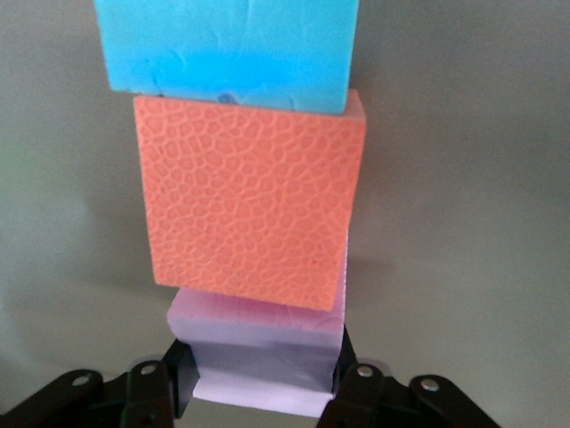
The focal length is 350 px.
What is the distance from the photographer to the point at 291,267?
0.347ft

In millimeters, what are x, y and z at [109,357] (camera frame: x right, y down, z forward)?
(-137, 107, 264)

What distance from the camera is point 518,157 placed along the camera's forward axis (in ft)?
0.439

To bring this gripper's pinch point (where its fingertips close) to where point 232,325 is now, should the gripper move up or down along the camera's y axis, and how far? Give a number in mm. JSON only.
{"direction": "up", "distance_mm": 24}

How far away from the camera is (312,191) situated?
9.3 centimetres

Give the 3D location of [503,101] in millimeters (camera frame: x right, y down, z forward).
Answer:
(78, -42, 124)

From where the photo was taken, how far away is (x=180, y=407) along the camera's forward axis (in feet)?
0.418

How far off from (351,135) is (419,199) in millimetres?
80

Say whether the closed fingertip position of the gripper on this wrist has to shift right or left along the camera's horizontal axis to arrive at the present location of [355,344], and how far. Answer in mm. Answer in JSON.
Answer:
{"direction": "right", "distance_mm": 51}

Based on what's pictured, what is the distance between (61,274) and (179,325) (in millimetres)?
140

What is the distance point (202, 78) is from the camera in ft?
0.271

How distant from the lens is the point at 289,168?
0.090 m

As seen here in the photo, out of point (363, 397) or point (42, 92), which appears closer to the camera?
point (363, 397)

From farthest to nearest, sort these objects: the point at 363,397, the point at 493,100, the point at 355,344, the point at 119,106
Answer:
the point at 355,344, the point at 119,106, the point at 493,100, the point at 363,397

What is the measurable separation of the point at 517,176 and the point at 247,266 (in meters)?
0.114

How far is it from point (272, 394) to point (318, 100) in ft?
0.402

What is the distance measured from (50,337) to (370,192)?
0.266 metres

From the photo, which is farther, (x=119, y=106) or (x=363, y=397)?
(x=119, y=106)

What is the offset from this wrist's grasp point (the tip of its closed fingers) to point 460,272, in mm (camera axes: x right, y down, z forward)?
(95, -36, 3)

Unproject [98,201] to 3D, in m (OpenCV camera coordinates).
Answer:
(-0.100, -0.009, 0.181)

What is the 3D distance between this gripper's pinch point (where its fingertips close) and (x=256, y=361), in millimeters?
31

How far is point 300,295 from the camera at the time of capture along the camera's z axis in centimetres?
11.0

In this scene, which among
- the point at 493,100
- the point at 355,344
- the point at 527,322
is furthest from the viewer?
the point at 355,344

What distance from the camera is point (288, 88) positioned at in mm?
80

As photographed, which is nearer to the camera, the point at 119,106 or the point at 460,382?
the point at 119,106

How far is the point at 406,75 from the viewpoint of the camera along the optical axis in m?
0.125

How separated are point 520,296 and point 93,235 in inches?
9.01
